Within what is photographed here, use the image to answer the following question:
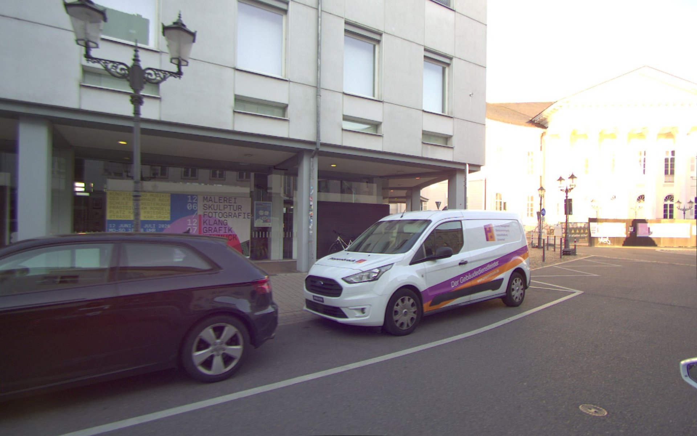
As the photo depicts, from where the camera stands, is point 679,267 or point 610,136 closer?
point 679,267

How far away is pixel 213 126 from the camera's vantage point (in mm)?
9117

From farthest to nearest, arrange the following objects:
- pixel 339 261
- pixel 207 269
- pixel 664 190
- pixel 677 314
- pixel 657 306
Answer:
pixel 664 190, pixel 657 306, pixel 677 314, pixel 339 261, pixel 207 269

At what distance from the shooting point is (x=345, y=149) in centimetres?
1107

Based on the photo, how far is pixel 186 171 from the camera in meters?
15.1

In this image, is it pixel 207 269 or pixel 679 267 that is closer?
pixel 207 269

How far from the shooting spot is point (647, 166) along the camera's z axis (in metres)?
39.2

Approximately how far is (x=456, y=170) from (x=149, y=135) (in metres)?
10.4

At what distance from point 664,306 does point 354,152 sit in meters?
8.13

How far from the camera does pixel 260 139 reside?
9683mm

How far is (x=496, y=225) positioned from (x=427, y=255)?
2.12 m

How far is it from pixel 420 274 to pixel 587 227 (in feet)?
112

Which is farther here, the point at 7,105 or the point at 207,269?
the point at 7,105

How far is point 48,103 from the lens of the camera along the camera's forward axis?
24.4 ft

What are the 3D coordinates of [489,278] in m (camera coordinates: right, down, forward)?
(2.47, 0.99, 6.38)

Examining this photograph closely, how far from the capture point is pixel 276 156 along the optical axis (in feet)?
38.9

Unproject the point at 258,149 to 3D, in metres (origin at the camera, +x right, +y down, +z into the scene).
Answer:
(-2.81, -2.05, 10.78)

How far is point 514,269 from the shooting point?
7.23 meters

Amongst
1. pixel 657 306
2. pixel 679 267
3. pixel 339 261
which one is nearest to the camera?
pixel 339 261

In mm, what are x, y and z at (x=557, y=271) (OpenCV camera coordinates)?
(6497, 1547, 11269)

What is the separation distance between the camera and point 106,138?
9.55m

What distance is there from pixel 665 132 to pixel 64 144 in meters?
56.3

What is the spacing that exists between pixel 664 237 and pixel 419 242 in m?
41.7
